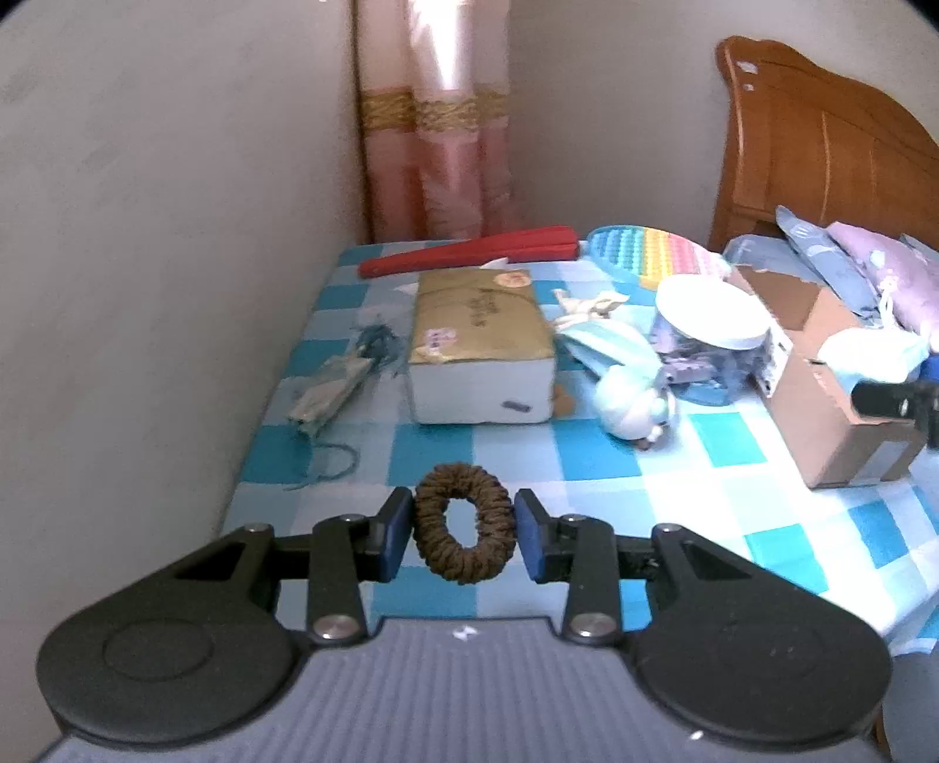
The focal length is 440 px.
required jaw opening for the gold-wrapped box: 91 millimeters.
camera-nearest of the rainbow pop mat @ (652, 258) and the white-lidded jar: The white-lidded jar.
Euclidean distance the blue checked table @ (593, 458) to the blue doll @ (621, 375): 57 millimeters.
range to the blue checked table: 273 millimeters.
